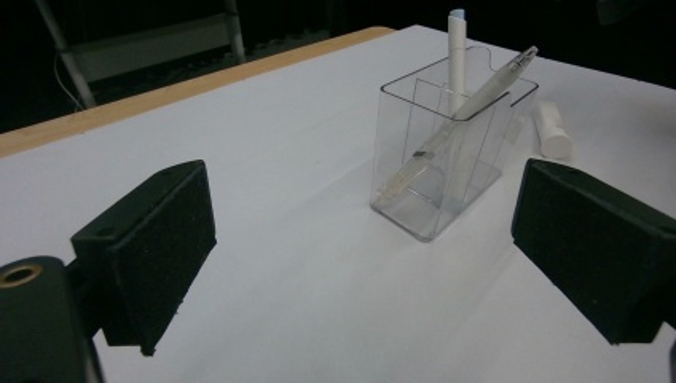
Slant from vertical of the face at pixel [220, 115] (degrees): 90
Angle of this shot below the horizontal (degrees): 41
